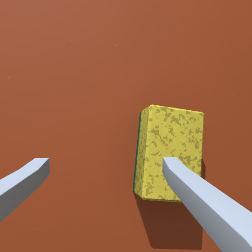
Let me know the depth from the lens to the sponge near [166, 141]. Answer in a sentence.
In camera coordinates, the sponge near [166, 141] has a depth of 20 cm.
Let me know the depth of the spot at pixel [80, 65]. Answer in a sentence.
In camera coordinates, the spot at pixel [80, 65] has a depth of 23 cm.
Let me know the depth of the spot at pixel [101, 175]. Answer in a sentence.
In camera coordinates, the spot at pixel [101, 175] has a depth of 22 cm.
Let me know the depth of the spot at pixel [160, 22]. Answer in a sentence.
In camera coordinates, the spot at pixel [160, 22] has a depth of 25 cm.
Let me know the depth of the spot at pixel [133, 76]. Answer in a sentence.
In camera coordinates, the spot at pixel [133, 76] has a depth of 24 cm.
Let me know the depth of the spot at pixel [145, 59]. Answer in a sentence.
In camera coordinates, the spot at pixel [145, 59] has a depth of 24 cm.
